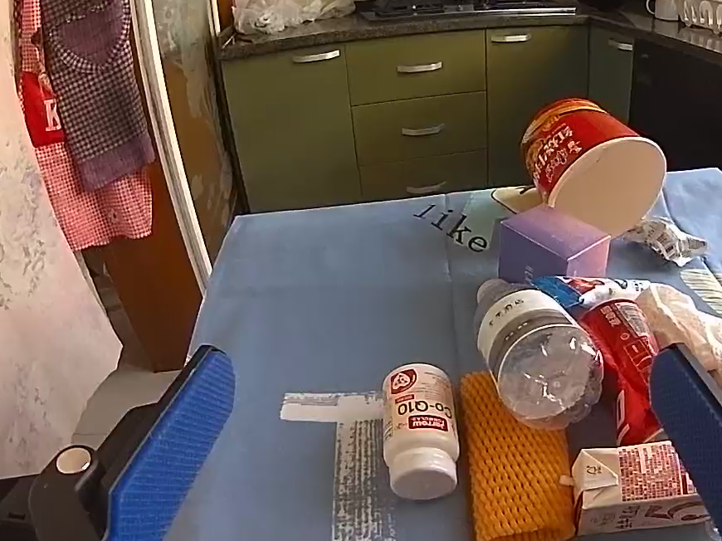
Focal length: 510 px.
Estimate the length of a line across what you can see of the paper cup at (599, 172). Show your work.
True size ≈ 15.4 cm
Edges: (529, 125), (651, 206)
Size in pixels = √((651 - 529)² + (206 - 125)²) = 146 px
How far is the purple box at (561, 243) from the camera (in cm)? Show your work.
True size ≈ 9.2 cm
Edges: (500, 243), (608, 243)
Size in pixels = 608 - 500 = 108 px
Depth = focal length × true size / size in pixels = 510 × 9.2 / 108 = 43.4 cm
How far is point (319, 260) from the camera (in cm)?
51.2
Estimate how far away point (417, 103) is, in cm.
168.3
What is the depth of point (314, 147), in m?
1.665
